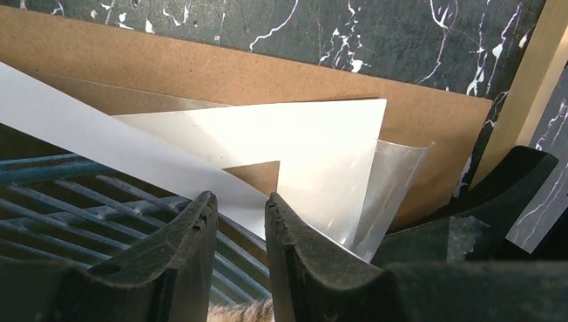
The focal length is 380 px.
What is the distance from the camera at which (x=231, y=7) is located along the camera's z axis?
12.4cm

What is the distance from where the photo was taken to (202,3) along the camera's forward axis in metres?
0.12

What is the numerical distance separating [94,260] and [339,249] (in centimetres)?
9.2

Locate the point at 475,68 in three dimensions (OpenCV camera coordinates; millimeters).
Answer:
(99, -49, 207)

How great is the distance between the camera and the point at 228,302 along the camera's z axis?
0.18 m

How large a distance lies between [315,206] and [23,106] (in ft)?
0.41

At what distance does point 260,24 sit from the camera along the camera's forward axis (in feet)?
0.43

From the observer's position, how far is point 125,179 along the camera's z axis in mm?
125

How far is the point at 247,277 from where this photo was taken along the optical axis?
17.5 centimetres

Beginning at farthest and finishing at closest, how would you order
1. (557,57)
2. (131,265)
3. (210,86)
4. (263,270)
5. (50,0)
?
(557,57) → (263,270) → (210,86) → (50,0) → (131,265)

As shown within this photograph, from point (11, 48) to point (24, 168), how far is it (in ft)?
0.12

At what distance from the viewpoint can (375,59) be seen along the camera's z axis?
168mm

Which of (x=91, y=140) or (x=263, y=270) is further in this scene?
(x=263, y=270)

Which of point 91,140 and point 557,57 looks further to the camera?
point 557,57

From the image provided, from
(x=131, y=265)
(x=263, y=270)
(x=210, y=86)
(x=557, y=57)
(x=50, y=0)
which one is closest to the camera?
(x=131, y=265)

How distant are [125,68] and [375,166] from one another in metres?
0.13

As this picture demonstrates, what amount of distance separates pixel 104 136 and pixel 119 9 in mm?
39

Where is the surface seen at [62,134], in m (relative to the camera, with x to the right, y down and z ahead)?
(-0.068, -0.008, 0.108)

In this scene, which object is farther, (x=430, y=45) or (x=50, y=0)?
(x=430, y=45)

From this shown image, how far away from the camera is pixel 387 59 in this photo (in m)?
0.17

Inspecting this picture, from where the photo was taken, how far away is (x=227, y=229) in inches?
6.22

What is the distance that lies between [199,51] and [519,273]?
110mm

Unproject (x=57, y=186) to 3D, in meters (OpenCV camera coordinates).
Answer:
(-0.073, 0.008, 0.114)
